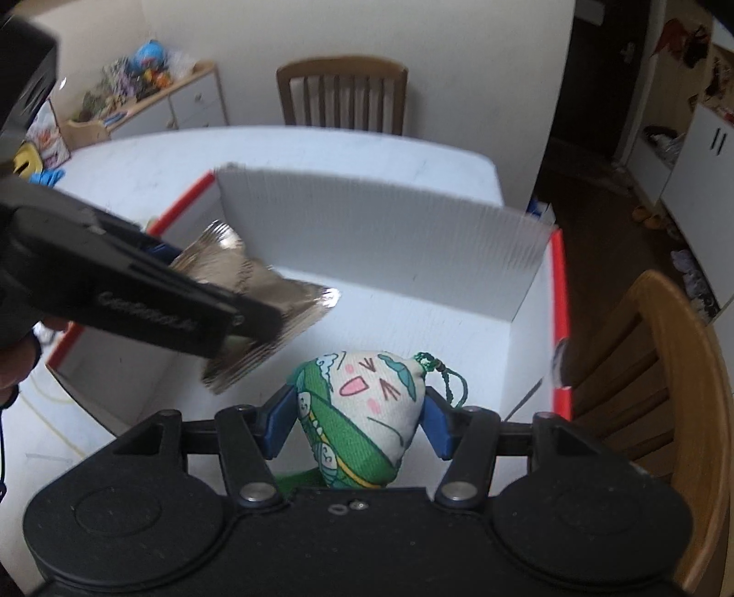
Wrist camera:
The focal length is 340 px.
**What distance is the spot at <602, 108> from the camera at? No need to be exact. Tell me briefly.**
Somewhere near 1791 millimeters.

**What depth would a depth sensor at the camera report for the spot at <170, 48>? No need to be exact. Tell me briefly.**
Depth: 924 millimeters.

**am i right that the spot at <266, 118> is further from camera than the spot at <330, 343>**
yep

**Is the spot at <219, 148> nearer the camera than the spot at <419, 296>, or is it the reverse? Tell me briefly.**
That would be the spot at <419, 296>.

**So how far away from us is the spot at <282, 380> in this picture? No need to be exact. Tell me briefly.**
Roughly 254 millimeters from the viewpoint.

